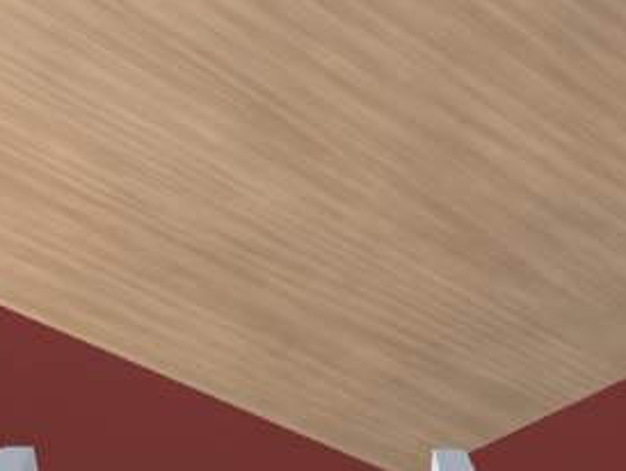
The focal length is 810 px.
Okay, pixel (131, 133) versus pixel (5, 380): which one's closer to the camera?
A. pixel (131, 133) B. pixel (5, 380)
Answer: A
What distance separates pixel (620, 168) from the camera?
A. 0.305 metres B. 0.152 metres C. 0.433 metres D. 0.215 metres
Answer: C
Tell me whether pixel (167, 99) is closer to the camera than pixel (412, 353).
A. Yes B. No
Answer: A
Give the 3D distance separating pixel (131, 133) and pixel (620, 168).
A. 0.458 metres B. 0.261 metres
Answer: B
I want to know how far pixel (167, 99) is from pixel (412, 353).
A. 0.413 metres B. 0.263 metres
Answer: B
